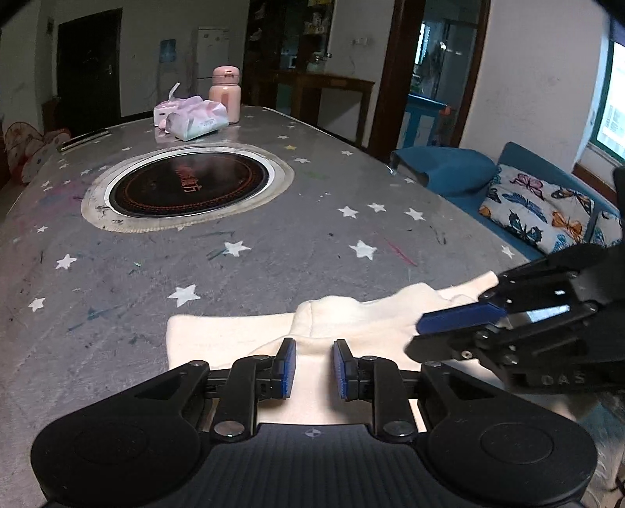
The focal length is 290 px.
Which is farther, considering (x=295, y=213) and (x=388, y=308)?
(x=295, y=213)

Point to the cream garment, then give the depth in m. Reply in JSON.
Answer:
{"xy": [242, 332], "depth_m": 0.174}

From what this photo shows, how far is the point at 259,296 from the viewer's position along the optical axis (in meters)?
0.214

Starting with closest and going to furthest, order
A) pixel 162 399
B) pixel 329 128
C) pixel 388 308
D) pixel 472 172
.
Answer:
pixel 162 399 < pixel 388 308 < pixel 472 172 < pixel 329 128

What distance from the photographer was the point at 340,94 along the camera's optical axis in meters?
2.425

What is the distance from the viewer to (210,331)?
6.73 inches

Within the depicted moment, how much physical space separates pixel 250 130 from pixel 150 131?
267 mm

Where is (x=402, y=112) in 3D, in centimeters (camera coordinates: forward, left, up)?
(222.4, -79.0, 145.2)

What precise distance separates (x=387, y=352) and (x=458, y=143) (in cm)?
200.7

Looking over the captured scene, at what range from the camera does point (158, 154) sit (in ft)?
1.467

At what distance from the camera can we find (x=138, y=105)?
10.608 feet

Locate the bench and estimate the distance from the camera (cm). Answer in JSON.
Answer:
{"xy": [273, 254], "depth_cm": 25.5}

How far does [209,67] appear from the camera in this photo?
3175mm

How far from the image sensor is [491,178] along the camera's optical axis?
1.337m

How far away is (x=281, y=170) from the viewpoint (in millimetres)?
412

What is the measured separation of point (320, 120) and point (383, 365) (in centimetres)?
321.0

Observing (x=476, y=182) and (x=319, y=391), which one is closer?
(x=319, y=391)

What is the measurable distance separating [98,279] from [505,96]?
2033 mm

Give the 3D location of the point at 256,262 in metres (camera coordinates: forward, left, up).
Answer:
(0.244, 0.050, 0.011)
